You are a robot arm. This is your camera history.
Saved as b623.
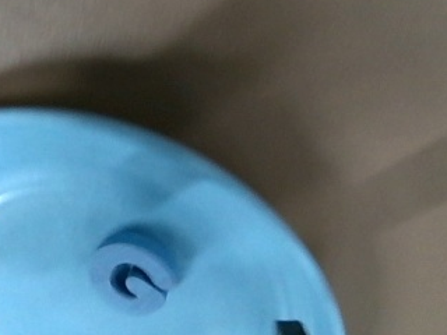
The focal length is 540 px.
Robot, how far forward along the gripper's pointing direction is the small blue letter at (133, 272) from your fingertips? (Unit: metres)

0.030 m

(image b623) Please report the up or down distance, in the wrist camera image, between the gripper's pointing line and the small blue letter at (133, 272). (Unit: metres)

0.008 m up

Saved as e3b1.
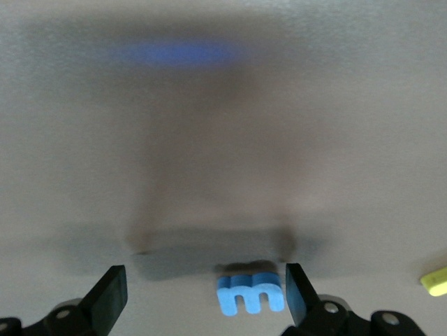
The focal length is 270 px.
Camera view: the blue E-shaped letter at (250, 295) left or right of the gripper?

right

